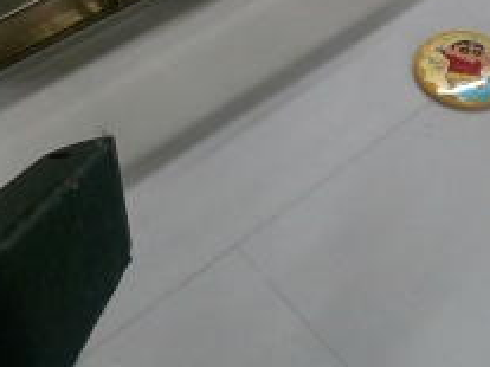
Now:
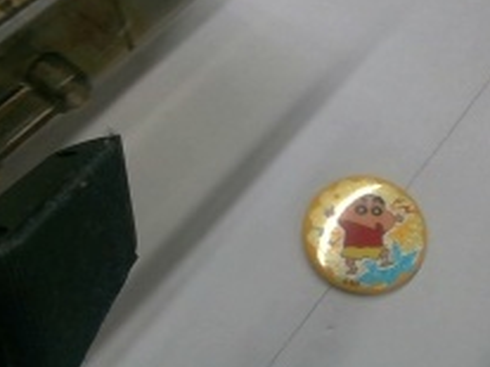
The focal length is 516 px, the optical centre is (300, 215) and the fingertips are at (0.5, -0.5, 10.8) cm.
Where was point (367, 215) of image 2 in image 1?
[469, 54]
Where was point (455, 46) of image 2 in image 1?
out of view
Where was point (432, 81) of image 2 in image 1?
out of view
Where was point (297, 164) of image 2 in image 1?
[414, 20]
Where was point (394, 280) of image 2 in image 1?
[486, 100]
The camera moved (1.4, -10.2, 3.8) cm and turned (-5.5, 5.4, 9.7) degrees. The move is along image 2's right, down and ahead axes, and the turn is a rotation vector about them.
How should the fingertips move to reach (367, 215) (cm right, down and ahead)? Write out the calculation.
Match in image 1: (469, 54)
Lens distortion: small
With the camera's turn undone = (469, 54) rotated by (5.5, -5.4, -9.7) degrees = (388, -20)
Disparity in y = -20 − 215 = -235 px
Pixels from centre = -20 − 215 = -235 px
Depth = (focal length × move down − pixels from centre × move ahead) ÷ disparity = (516 × (-10.2) − (-235) × 3.8) ÷ (-235) = (-5263.2 − (-893)) ÷ (-235) = -4370.2 ÷ (-235) = 18.6 cm
Right of the camera = (x − centre x) × depth ÷ focal length = (367 − 300) × 18.6 ÷ 516 = 2.4 cm
Down from the camera = (y − centre y) × depth ÷ focal length = (215 − 215) × 18.6 ÷ 516 = 0.0 cm
From the fingertips = (right, down, depth) − fingertips = (2.4, 0.0, 18.6) − (0.5, -0.5, 10.8) = (1.9, 0.5, 7.8) cm
Between the fingers? no
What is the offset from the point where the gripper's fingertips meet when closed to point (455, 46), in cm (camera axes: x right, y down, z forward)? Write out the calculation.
Match in image 1: out of view, so can't triangulate
Estimated depth ≈ 22.6 cm
Right of the camera = (x − centre x) × depth ÷ focal length = (455 − 300) × 22.6 ÷ 516 = 6.8 cm
Down from the camera = (y − centre y) × depth ÷ focal length = (46 − 215) × 22.6 ÷ 516 = -7.4 cm
From the fingertips = (right, down, depth) − fingertips = (6.8, -7.4, 22.6) − (0.5, -0.5, 10.8) = (6.3, -6.9, 11.8) cm
Between the fingers? no
